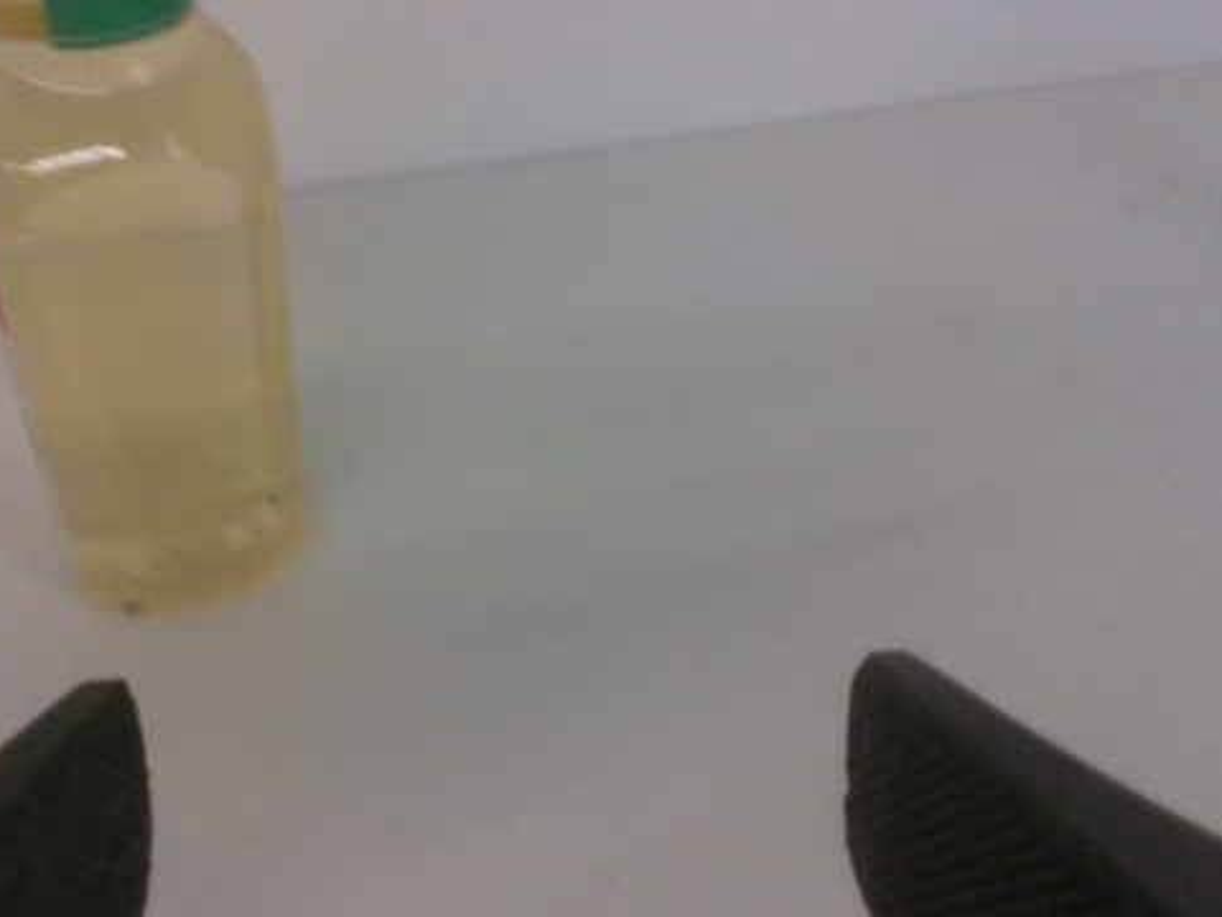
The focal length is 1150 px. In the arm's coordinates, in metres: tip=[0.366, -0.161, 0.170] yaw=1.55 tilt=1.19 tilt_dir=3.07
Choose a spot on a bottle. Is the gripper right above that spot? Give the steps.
Bottle: pixel (100, 105)
Spot straight below the gripper: below the picture
Offset right in the picture: about -0.071 m
Offset up in the picture: about 0.137 m
Picture right, in the arm's axes = (cos(yaw), sin(yaw)) = (cos(1.55), sin(1.55)) = (0.021, 1.000)
Picture up, in the arm's axes = (-sin(yaw), cos(yaw)) = (-1.000, 0.021)
Move = offset right * picture right + offset up * picture up = -0.071 * (0.021, 1.000) + 0.137 * (-1.000, 0.021) = (-0.138, -0.068) m
New position = tip + move = (0.366, -0.161) + (-0.138, -0.068) = (0.228, -0.229) m
Distance to move = sqrt((-0.138)^2 + (-0.068)^2) = 0.154 m
Lined up (within 0.02 m)? 0.154 >= 0.02, so no
